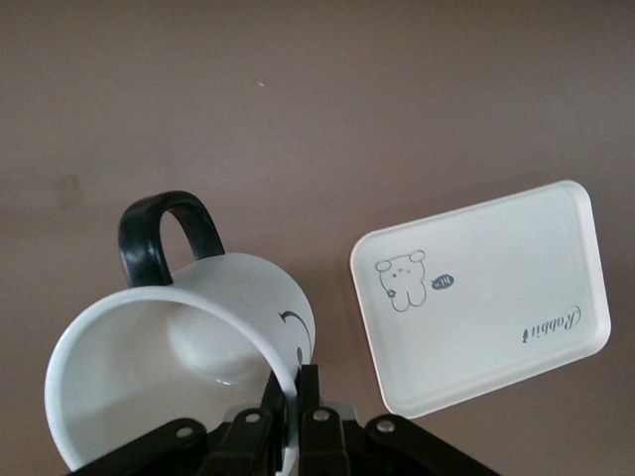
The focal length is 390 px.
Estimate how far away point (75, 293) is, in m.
0.37
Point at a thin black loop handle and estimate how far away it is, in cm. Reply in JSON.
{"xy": [142, 255], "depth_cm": 12.9}
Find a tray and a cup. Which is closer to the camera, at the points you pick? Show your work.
Tray: pixel (481, 297), depth ~ 45.0 cm
Cup: pixel (186, 344), depth ~ 21.1 cm
Depths: 21.1 < 45.0
Answer: cup
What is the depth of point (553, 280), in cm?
46.8
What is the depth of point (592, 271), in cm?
47.5
